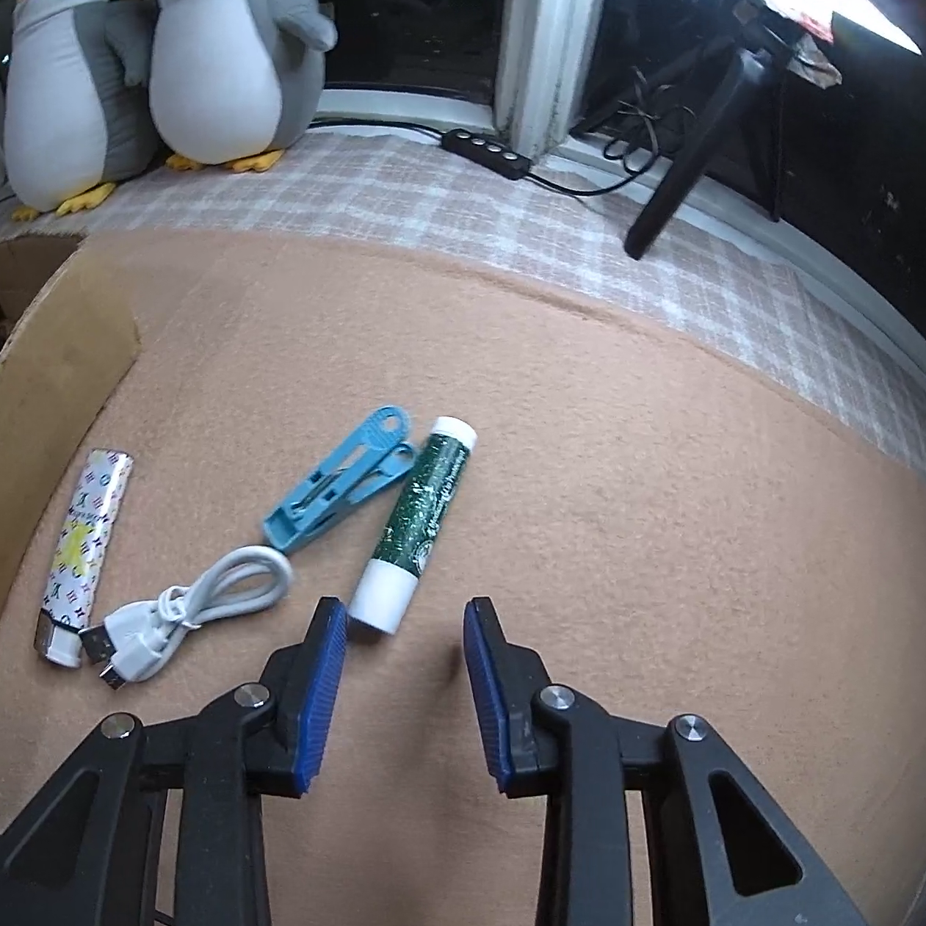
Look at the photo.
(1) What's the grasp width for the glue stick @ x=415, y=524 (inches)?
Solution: I'd put it at 0.6 inches.
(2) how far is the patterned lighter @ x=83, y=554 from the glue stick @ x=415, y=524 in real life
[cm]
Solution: Looks like 11.8 centimeters.
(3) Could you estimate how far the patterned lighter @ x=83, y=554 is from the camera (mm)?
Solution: Maybe 131 millimeters.
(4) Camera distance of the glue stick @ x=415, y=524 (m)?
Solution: 0.132 meters from the camera.
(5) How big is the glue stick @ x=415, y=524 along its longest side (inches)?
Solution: It's 3.0 inches long.
